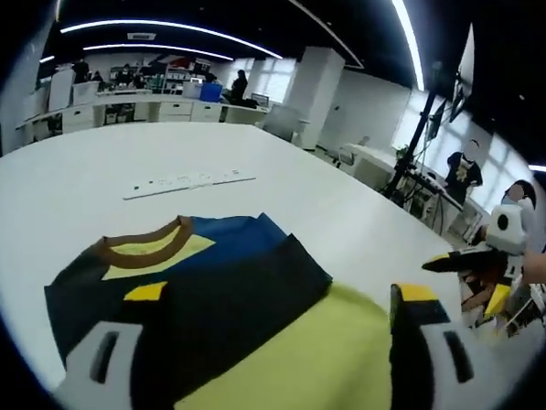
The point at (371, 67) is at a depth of 3.35 m.
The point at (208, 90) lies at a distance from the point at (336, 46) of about 3.11 m.
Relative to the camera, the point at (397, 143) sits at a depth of 3.63 m.
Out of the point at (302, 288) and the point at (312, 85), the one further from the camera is the point at (312, 85).
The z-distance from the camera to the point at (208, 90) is 2.04 m.
